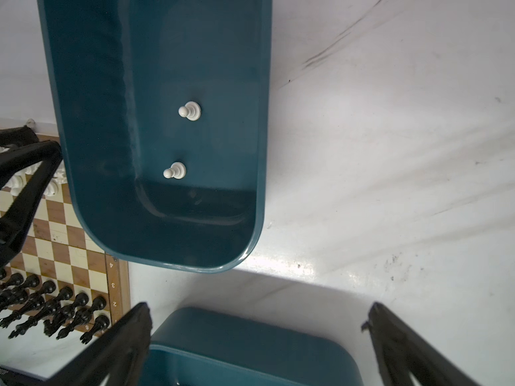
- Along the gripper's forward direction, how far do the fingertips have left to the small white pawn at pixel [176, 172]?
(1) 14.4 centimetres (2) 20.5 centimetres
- 1
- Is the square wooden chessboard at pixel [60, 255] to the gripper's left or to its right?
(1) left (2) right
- 1
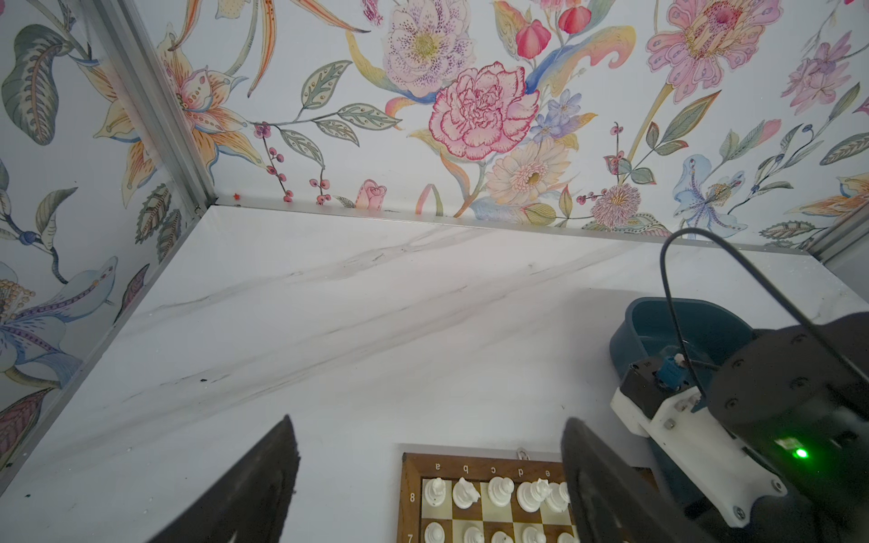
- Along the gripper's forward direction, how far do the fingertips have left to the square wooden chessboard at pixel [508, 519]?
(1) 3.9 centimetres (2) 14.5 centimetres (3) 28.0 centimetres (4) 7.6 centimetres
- 4
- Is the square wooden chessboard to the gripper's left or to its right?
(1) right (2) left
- 1
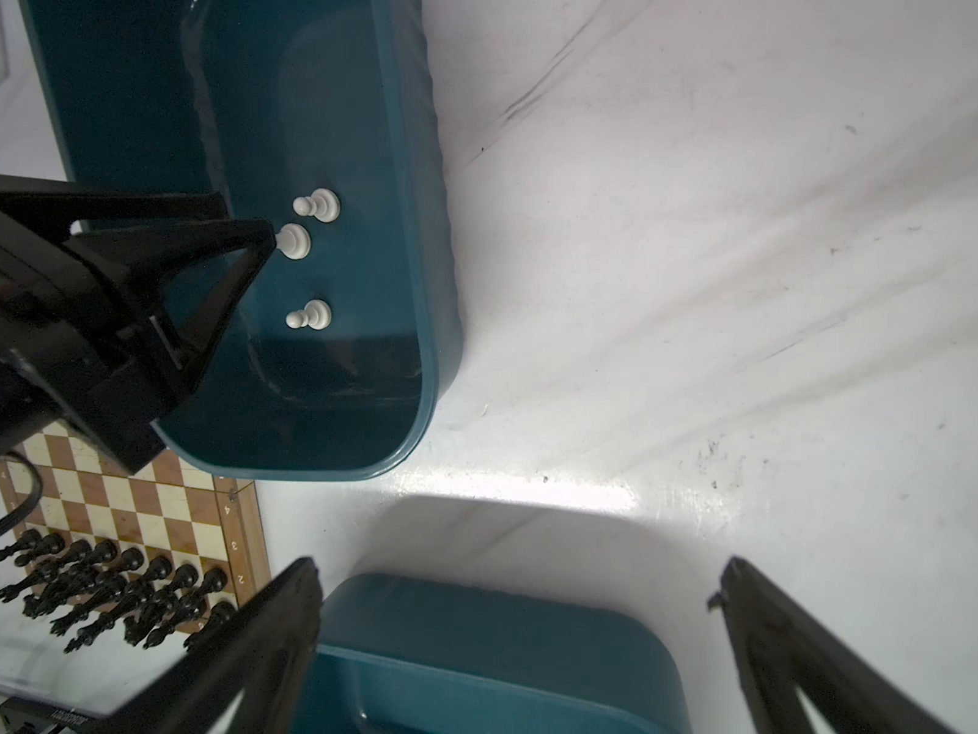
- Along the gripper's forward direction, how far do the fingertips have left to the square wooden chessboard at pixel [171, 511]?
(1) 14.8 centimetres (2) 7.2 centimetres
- 1
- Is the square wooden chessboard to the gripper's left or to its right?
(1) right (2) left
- 2
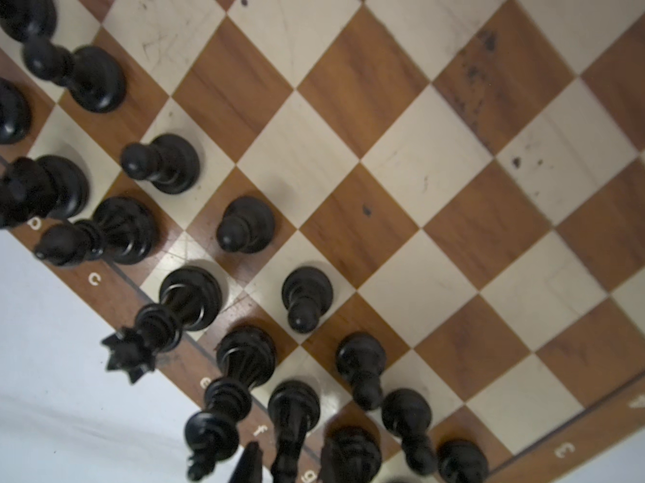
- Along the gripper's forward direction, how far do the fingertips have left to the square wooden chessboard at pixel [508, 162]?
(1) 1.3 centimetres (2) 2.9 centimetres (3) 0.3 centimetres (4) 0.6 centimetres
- 2
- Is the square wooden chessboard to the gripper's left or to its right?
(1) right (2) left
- 1
